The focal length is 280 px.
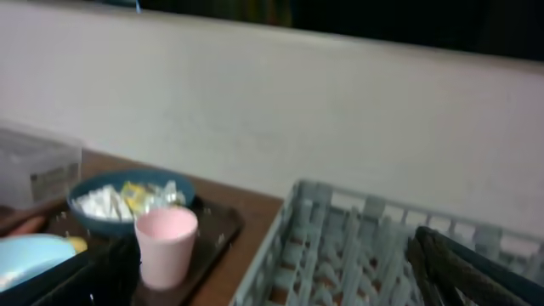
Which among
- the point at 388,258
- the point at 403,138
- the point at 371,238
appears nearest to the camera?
the point at 388,258

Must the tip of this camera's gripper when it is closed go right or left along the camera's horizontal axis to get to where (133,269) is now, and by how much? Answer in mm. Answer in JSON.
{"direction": "left", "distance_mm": 46}

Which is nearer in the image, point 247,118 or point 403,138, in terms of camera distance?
point 403,138

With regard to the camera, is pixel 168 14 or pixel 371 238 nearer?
pixel 371 238

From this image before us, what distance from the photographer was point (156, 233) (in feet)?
1.216

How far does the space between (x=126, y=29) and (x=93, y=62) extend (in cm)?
13.1

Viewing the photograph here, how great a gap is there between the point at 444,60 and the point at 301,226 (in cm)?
42.0

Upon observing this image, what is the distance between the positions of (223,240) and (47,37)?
711mm

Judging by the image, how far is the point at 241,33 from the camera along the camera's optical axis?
1.952 feet

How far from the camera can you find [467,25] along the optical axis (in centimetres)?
53.3

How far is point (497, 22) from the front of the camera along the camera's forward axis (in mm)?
521

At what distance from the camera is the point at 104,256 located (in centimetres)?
7.8

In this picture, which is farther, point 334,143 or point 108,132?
point 108,132

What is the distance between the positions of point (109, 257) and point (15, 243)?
0.369m

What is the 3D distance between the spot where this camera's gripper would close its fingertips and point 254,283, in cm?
20.9

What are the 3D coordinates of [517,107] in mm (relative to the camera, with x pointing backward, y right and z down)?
(-513, 466, -83)

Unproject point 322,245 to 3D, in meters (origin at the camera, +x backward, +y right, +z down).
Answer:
(-0.476, 0.092, 0.162)

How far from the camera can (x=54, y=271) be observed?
0.214 feet

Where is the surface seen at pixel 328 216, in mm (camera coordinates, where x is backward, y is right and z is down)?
(-537, 115, 126)

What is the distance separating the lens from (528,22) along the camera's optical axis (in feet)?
1.677

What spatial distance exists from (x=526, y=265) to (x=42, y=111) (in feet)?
3.707

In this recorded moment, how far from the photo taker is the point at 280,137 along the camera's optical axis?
0.630 meters

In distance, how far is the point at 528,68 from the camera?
50.4 cm

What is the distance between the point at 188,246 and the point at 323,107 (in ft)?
1.292

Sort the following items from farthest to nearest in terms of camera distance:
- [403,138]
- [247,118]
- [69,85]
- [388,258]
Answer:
1. [69,85]
2. [247,118]
3. [403,138]
4. [388,258]

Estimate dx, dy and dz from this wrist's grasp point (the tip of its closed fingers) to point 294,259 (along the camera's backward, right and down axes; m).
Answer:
(-0.338, 0.040, 0.135)

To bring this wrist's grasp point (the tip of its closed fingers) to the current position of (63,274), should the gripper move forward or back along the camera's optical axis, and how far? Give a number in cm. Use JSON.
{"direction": "back", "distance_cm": 3.0}
